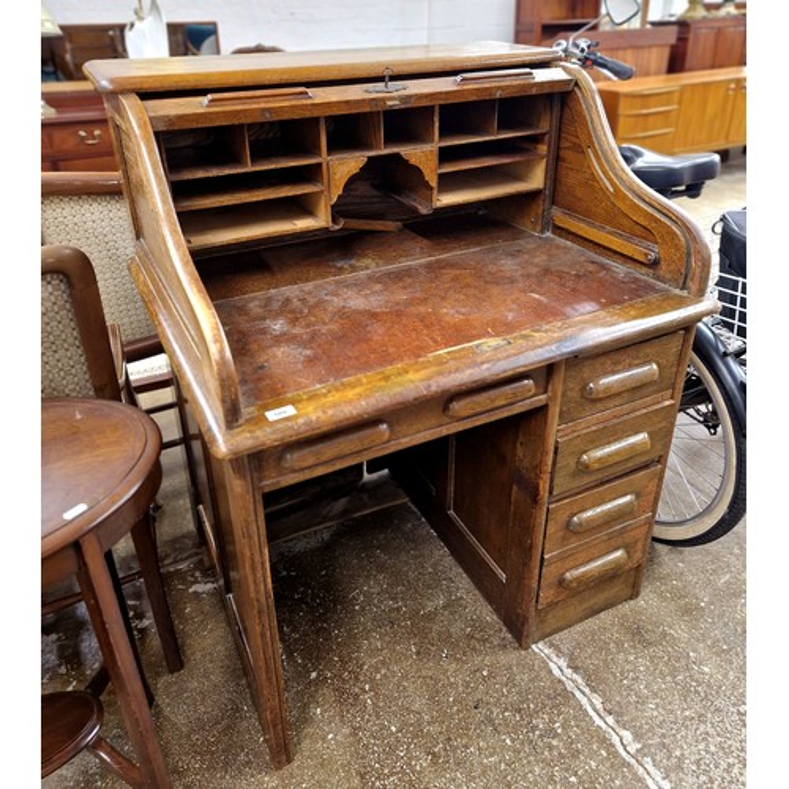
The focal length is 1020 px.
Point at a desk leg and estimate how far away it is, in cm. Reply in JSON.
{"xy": [258, 608], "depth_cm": 204.0}
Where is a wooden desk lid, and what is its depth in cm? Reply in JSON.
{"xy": [302, 65], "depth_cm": 213.6}
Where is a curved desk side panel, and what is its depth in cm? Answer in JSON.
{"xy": [174, 278], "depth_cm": 192.3}
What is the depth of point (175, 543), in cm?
291.3
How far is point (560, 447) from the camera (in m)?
2.212
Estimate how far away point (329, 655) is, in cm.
252.7
